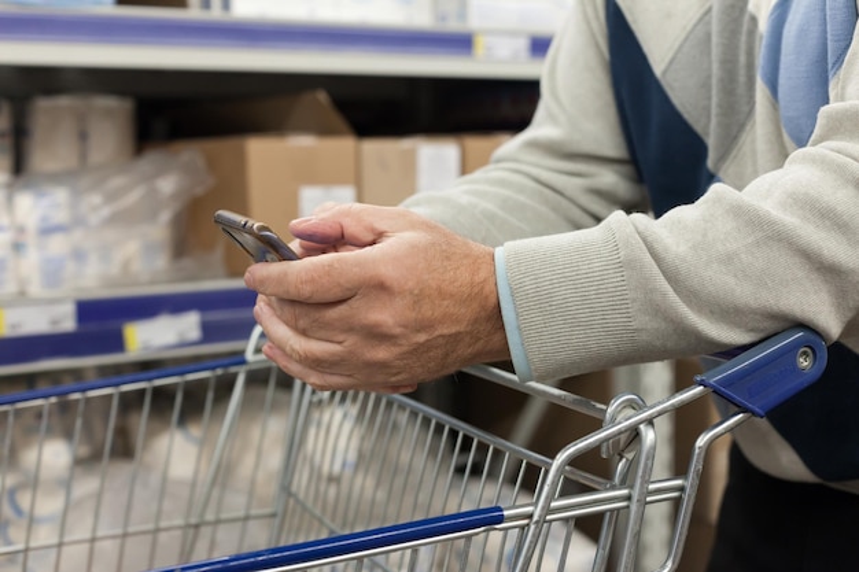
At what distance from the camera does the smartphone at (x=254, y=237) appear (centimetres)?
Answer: ~106.9 centimetres
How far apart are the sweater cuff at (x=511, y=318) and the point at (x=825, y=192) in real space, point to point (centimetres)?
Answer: ~22.9 centimetres
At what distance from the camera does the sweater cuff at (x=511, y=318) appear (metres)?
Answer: ~1.045 metres
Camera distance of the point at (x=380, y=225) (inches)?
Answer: ~42.4 inches
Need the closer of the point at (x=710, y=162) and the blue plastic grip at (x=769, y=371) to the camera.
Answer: the blue plastic grip at (x=769, y=371)
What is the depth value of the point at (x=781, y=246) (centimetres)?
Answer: ~102.3 centimetres
